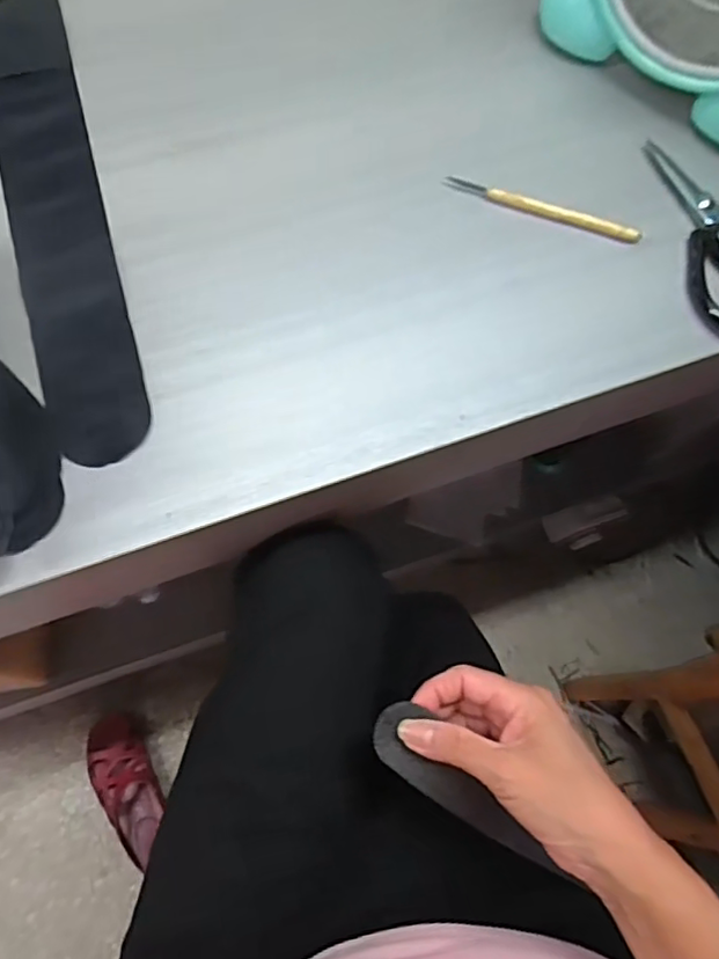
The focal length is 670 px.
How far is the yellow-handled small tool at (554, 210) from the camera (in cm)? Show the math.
Edge pixels: (445, 181), (640, 238)
Physical span across the line of sight ≈ 15.0 cm
Span in pixels = √((640 − 445)² + (238 − 181)²) = 203 px
Depth = focal length × physical span / span in pixels = 670 × 15.0 / 203 = 49.5 cm
